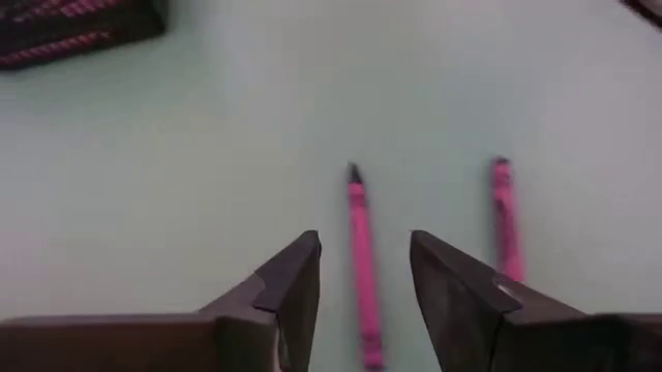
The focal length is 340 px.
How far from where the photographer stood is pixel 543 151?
0.159 m

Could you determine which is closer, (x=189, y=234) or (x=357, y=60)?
(x=189, y=234)

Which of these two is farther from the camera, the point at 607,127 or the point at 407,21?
the point at 407,21

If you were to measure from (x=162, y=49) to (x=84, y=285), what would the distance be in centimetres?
15.2

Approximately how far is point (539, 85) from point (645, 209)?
0.249 ft

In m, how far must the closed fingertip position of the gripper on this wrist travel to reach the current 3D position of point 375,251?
0.040

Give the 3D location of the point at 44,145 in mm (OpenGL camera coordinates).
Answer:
(-171, 26, -196)

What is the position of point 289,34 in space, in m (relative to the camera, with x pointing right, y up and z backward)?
(-0.028, 0.098, -0.211)

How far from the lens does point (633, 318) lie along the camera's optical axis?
0.116 feet

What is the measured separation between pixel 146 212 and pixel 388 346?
5.23 inches

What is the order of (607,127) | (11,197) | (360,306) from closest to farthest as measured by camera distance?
1. (360,306)
2. (607,127)
3. (11,197)

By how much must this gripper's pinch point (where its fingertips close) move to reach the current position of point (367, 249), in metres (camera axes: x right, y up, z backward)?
(0.005, -0.008, -0.038)

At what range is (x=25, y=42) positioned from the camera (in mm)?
213

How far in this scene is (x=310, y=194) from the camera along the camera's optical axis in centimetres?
16.3

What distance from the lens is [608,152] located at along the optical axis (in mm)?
155

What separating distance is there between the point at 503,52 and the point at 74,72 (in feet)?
0.883

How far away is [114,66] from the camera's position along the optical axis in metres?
0.218

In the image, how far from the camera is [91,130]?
197 millimetres

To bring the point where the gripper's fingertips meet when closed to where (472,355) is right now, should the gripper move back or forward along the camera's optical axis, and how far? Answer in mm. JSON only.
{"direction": "back", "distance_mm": 42}

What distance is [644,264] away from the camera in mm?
133

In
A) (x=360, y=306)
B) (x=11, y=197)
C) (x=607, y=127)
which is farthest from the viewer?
(x=11, y=197)

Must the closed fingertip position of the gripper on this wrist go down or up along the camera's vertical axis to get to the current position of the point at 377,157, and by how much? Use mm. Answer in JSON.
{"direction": "up", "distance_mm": 35}

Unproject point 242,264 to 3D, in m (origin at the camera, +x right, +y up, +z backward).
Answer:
(-0.042, -0.034, -0.152)

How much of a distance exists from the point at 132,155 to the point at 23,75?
0.120m

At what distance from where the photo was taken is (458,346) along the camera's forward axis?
0.073 meters

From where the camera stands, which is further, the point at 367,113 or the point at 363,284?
the point at 367,113

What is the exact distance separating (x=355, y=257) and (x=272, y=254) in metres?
0.038
